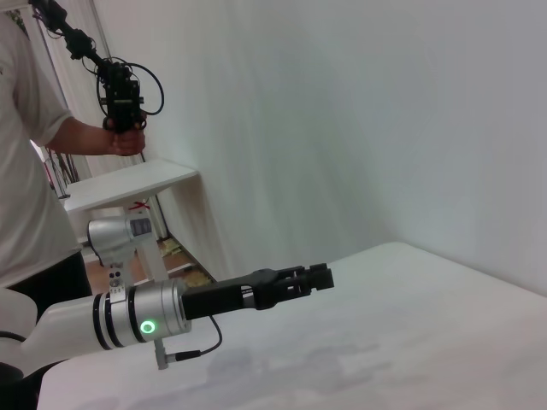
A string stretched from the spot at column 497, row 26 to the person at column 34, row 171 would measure 88.3 cm.
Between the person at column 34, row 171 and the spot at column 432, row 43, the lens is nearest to the spot at column 432, row 43.
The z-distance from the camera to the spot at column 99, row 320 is 47.7 cm.
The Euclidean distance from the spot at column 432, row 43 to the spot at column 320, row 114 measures 34.8 cm.
